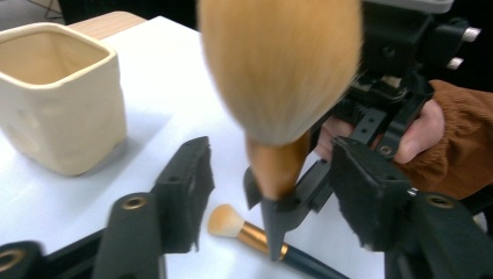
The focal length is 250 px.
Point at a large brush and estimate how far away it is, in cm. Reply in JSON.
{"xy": [228, 226], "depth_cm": 22.8}
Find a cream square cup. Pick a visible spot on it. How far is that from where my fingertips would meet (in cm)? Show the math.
Where the fingertips would meet: at (268, 156), depth ≈ 11.4 cm
Cream square cup: at (64, 123), depth ≈ 19.6 cm
Ahead = object depth − fingertip depth = 19.6 − 11.4 = 8.2 cm
Right of the fingertips ≈ -15.2 cm
Down from the fingertips ≈ -2.0 cm
Distance = √(ahead² + right² + down²) = √(8.2² + (-15.2)² + (-2.0)²) = 17.4 cm
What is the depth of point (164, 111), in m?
0.342
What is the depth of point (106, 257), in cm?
5.2
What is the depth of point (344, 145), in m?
0.099
